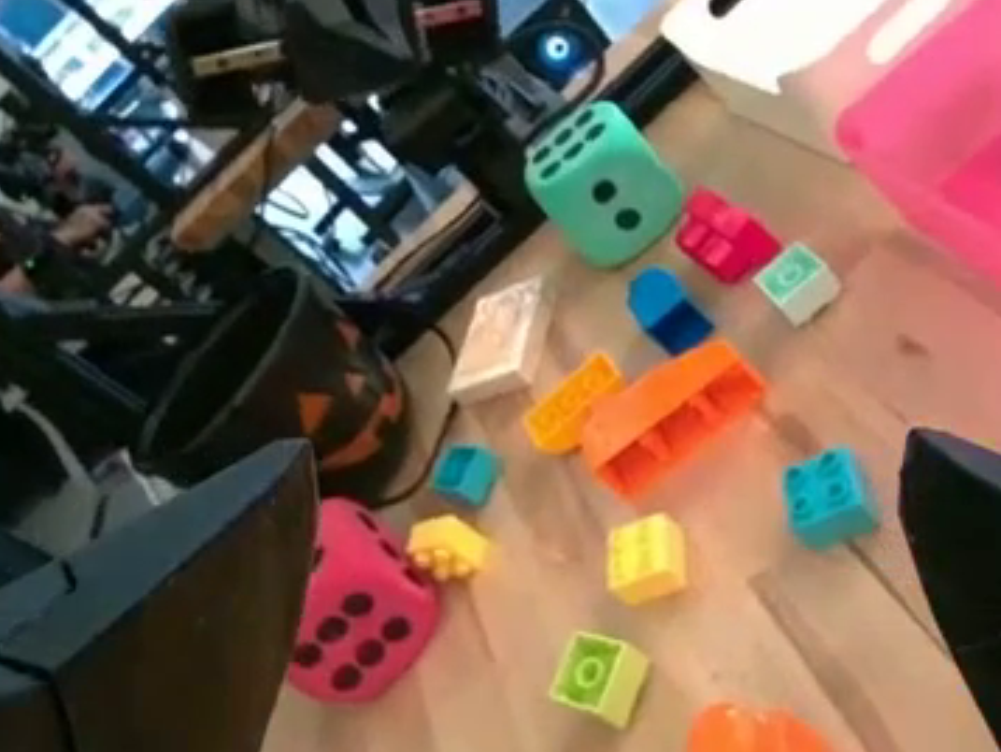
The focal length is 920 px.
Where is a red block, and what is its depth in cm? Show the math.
Pixel: (730, 242)
Opposite edges: (704, 264), (744, 210)
Apparent span = sqrt((744 - 704)^2 + (264 - 210)^2) = 67 px
True span ≈ 3.9 cm
Depth = focal length * true span / apparent span = 920 * 3.9 / 67 = 53.6 cm
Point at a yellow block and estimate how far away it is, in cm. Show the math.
Pixel: (649, 576)
Opposite edges: (646, 517), (646, 601)
Apparent span = 601 - 517 = 84 px
True span ≈ 3.9 cm
Depth = focal length * true span / apparent span = 920 * 3.9 / 84 = 42.7 cm
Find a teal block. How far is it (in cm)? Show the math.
Pixel: (607, 192)
Opposite edges: (554, 126), (650, 244)
Apparent span = sqrt((650 - 554)^2 + (244 - 126)^2) = 152 px
True span ≈ 10.4 cm
Depth = focal length * true span / apparent span = 920 * 10.4 / 152 = 62.9 cm
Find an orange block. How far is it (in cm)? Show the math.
Pixel: (654, 422)
Opposite edges: (593, 470), (739, 357)
Apparent span = sqrt((739 - 593)^2 + (470 - 357)^2) = 185 px
True span ≈ 9.3 cm
Depth = focal length * true span / apparent span = 920 * 9.3 / 185 = 46.2 cm
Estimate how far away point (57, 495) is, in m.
3.48
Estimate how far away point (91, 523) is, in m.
3.46
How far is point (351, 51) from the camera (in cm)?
46.1
